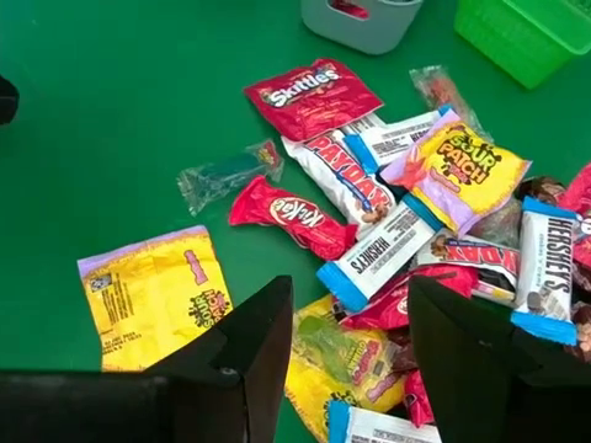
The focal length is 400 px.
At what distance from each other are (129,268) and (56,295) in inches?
1.83

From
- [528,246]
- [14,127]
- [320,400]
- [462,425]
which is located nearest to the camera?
[462,425]

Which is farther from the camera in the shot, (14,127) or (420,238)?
(14,127)

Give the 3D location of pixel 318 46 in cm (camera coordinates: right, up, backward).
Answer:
(1.9, 14.8, -33.6)

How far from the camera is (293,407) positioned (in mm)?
225

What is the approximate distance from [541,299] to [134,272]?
24.4 cm

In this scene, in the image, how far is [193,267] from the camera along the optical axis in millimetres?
250

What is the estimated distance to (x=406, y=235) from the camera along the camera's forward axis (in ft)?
0.84

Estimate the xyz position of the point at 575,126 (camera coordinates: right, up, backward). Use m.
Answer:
(0.231, 0.079, -0.325)

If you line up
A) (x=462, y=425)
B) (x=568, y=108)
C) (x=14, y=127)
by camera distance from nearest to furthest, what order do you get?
(x=462, y=425) < (x=14, y=127) < (x=568, y=108)

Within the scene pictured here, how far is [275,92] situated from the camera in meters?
0.31

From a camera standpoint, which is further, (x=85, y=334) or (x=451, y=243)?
(x=451, y=243)

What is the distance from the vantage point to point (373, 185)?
0.878 ft

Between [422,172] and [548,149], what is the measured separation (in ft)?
0.42

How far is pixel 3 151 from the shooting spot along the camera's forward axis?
27.4cm

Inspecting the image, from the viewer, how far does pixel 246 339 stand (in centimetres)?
6.9

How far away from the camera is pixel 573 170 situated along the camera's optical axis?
0.31m

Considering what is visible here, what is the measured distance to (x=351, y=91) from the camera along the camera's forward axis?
307mm

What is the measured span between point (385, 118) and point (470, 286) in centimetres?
14.4

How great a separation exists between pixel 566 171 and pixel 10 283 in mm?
397

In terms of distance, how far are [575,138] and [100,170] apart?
36.6 centimetres

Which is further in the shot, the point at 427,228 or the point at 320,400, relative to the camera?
the point at 427,228

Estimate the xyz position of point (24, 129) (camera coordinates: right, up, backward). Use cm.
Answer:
(-19.3, 6.5, -28.2)
